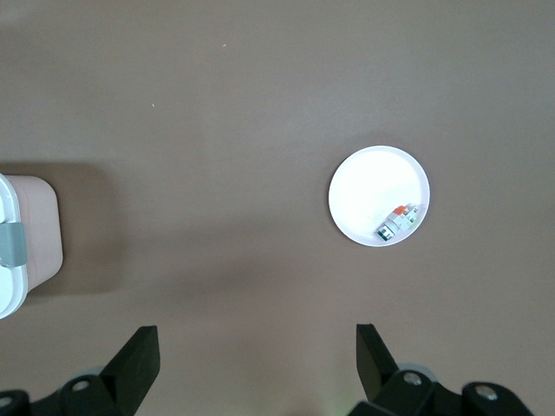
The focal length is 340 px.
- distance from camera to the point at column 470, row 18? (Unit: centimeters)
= 58.2
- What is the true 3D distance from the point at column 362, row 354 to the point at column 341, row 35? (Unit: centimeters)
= 58.3
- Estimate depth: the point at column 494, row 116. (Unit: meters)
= 0.604
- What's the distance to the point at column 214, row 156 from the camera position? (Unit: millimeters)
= 617
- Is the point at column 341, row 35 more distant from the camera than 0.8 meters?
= No
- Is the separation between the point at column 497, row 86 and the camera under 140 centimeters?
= Yes
